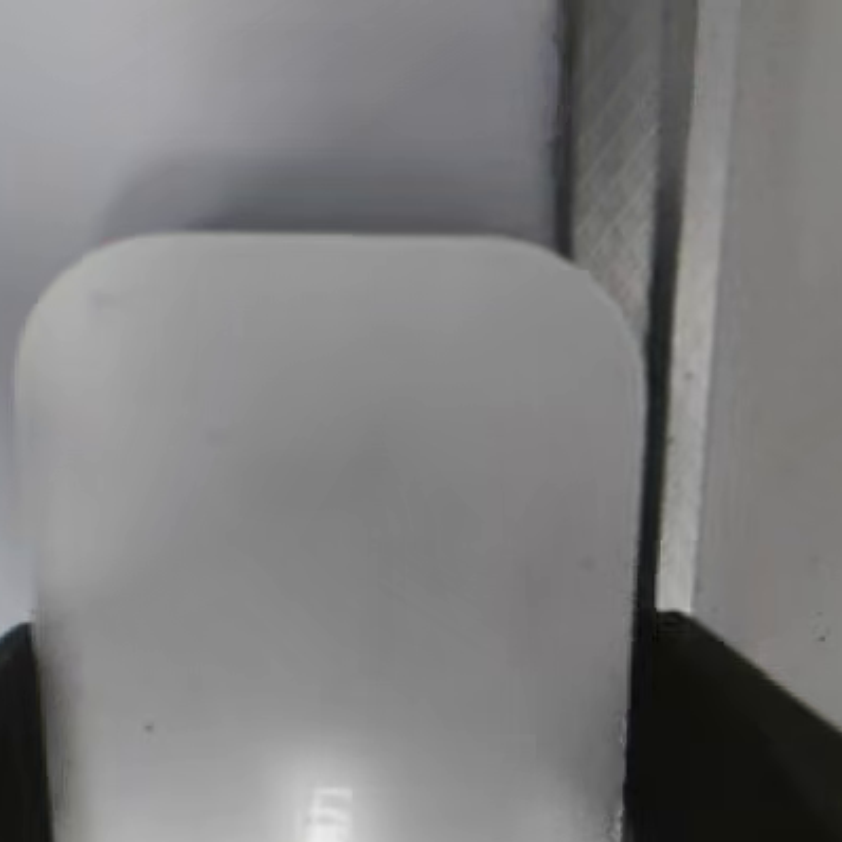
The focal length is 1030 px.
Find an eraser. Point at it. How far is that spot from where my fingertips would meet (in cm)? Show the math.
Where the fingertips would meet: pixel (347, 685), depth ~ 12.1 cm
Eraser: pixel (332, 528), depth ~ 10.1 cm
Forward = object depth - fingertip depth = 10.1 - 12.1 = -2.0 cm
Right of the fingertips ~ -0.1 cm
Down from the fingertips ~ -2.0 cm
Straight-line distance = sqrt(forward**2 + right**2 + down**2) = sqrt((-2.0)**2 + (-0.1)**2 + (-2.0)**2) = 2.8 cm
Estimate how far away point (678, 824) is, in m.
0.104
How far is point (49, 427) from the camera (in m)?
0.099
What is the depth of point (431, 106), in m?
0.113
